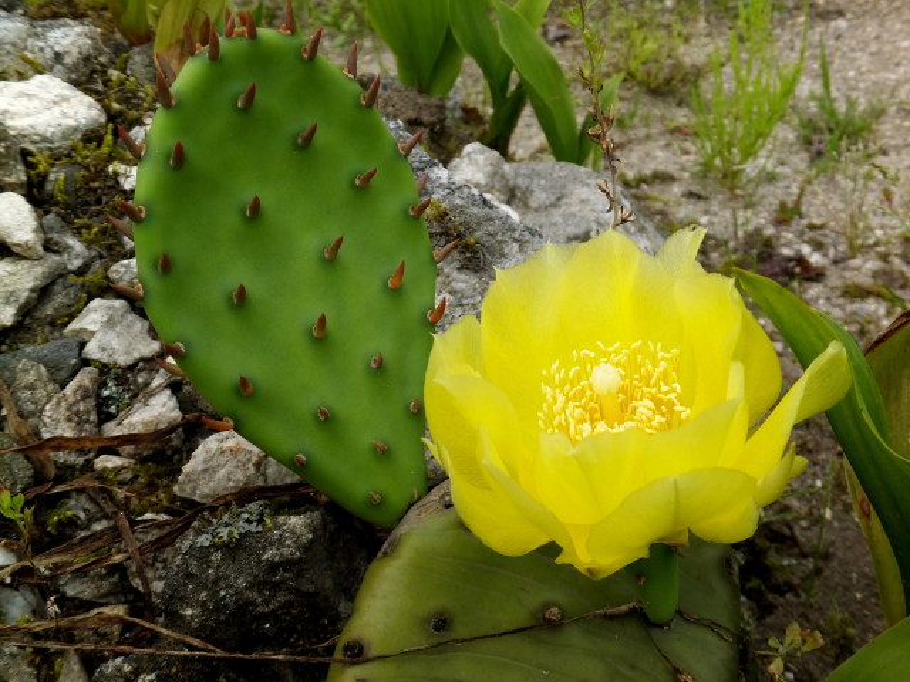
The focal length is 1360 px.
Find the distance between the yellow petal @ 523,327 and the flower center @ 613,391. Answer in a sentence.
The distance from the yellow petal @ 523,327 to the flower center @ 613,391 is 2.4 cm.
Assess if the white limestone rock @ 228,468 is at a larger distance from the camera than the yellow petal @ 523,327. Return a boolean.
true
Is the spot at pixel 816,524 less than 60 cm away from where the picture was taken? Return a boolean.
true
